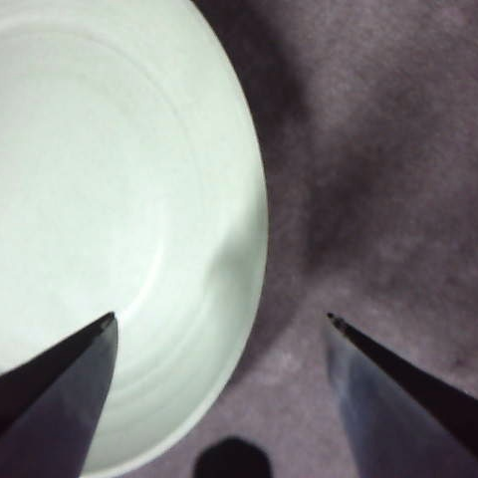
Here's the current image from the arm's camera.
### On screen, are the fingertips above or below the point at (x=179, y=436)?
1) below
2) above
2)

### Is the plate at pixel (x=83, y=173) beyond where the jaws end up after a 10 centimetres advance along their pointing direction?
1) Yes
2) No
2)

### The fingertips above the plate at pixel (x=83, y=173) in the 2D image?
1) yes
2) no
2)

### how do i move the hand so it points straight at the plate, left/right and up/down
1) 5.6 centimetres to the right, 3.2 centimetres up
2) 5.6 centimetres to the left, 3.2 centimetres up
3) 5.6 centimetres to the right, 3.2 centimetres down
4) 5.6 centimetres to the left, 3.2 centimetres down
2)

